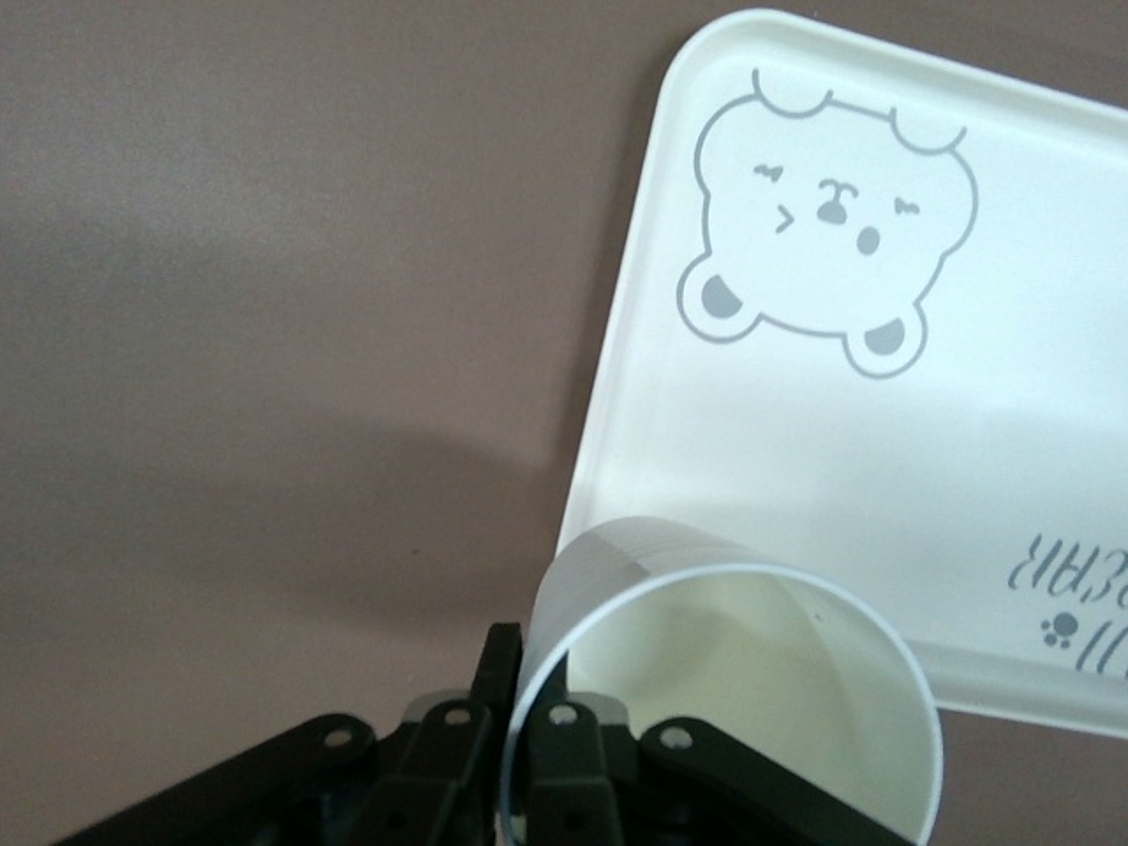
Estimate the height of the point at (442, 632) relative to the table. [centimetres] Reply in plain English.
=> It's 0.0 cm up.
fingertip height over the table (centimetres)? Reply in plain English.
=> The drop is 8.8 cm.
